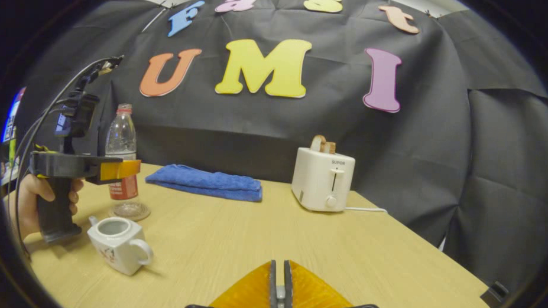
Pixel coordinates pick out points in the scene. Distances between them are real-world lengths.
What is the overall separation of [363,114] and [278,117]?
303mm

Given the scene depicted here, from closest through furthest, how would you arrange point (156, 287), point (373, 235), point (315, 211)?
point (156, 287)
point (373, 235)
point (315, 211)

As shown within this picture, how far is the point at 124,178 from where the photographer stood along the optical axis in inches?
9.65

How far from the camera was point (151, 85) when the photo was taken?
2.281 ft

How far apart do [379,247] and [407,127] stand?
1.689ft

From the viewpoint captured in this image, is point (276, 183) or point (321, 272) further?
point (276, 183)

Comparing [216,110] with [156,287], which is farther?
[216,110]

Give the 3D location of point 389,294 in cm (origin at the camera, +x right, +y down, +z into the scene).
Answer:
(14.9, 19.8, 14.1)

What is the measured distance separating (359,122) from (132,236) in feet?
2.267

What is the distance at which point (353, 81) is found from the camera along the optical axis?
59.3 centimetres

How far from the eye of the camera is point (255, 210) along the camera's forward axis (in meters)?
0.426

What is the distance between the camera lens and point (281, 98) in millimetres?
660

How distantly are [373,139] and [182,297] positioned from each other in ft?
2.311

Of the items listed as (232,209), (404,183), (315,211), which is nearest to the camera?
(232,209)

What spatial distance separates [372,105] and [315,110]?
20.5cm

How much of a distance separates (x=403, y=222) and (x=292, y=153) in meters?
0.540

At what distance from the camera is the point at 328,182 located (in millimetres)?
441

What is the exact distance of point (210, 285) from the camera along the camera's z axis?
158mm

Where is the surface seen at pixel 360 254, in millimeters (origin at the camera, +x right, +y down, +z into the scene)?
(148, 189, 253)

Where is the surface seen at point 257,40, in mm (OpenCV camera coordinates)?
(-75, -554, 666)

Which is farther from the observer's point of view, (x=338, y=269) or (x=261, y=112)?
(x=261, y=112)

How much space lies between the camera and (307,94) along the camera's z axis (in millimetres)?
642

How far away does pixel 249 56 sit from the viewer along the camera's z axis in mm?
672
